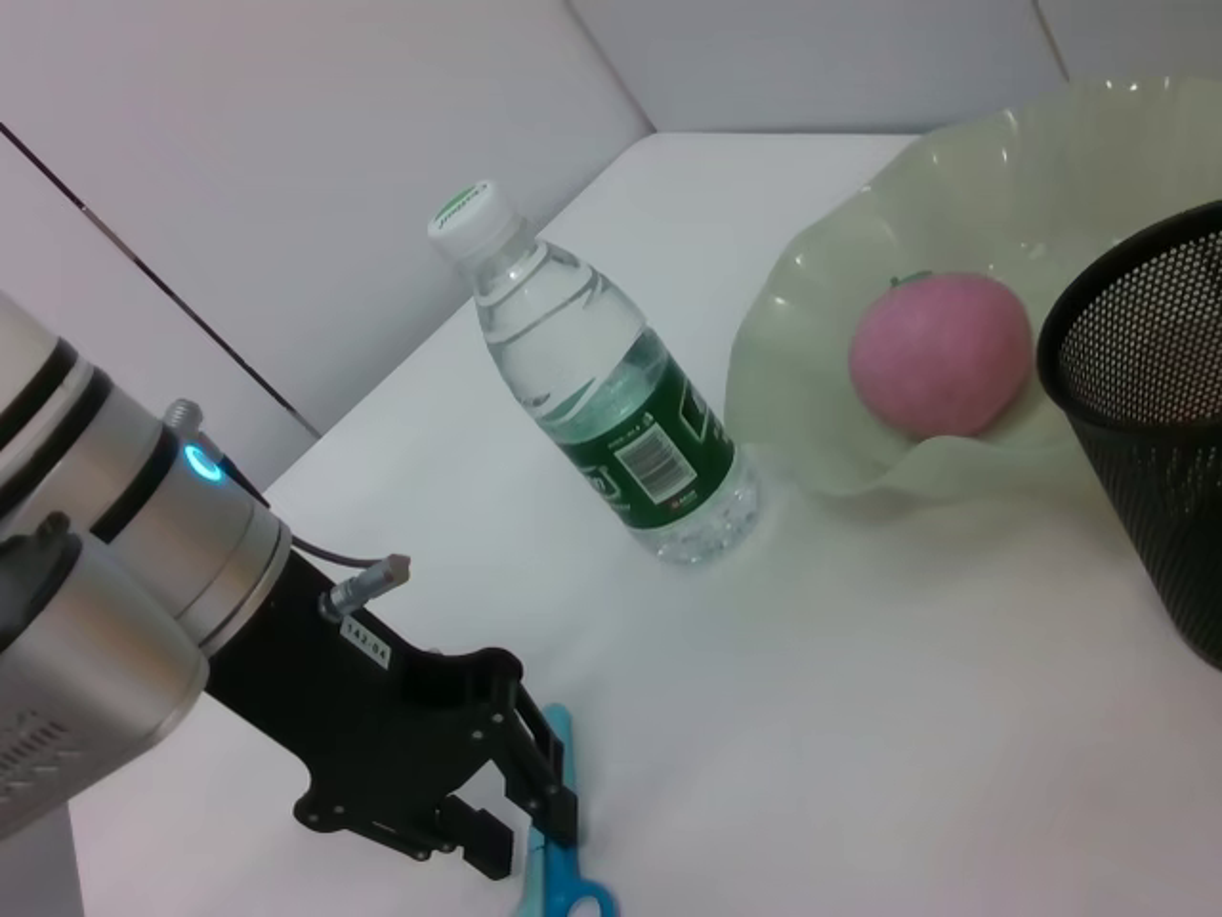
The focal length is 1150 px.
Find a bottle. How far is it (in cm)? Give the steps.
Location: (606, 411)
Opposite edges: (459, 193), (722, 550)
Size in pixels = sqrt((722 - 459)^2 + (550 - 193)^2) = 443 px
True size ≈ 17.9 cm
Distance = focal length * true size / size in pixels = 1150 * 17.9 / 443 = 46.5 cm
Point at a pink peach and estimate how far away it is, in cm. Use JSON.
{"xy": [938, 352], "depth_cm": 41.8}
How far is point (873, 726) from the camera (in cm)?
37.9
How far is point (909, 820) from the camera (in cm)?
34.7
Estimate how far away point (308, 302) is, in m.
0.85
